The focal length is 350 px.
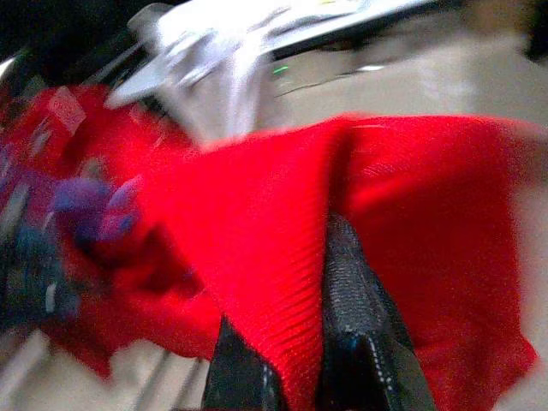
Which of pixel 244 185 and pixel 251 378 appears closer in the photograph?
pixel 251 378

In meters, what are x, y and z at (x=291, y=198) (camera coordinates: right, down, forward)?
(0.004, 0.000, 0.068)

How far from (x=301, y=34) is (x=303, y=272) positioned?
2.225ft

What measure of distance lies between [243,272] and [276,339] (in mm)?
13

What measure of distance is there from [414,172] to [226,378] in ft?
0.23

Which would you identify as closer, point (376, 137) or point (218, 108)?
point (376, 137)

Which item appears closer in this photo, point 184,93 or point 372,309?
point 372,309

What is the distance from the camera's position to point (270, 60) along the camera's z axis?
0.69 metres

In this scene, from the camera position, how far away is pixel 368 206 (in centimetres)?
9.3

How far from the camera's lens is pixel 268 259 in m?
0.06

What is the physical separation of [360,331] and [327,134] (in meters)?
0.05

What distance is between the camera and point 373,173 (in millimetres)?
92

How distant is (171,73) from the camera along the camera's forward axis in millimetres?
801

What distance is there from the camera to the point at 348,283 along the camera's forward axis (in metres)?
0.06

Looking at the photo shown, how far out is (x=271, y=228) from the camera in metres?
0.07

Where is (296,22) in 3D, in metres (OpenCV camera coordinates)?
(0.049, -0.358, 0.690)

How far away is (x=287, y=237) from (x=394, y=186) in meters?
0.04

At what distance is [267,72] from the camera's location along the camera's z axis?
0.70 m

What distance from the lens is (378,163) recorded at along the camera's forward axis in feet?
0.30

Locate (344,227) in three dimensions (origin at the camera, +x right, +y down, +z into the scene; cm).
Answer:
(1.5, 0.6, 7.0)

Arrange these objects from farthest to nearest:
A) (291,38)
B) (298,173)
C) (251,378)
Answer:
(291,38)
(298,173)
(251,378)

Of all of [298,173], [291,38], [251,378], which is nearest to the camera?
[251,378]

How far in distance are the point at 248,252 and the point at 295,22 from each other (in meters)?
0.73
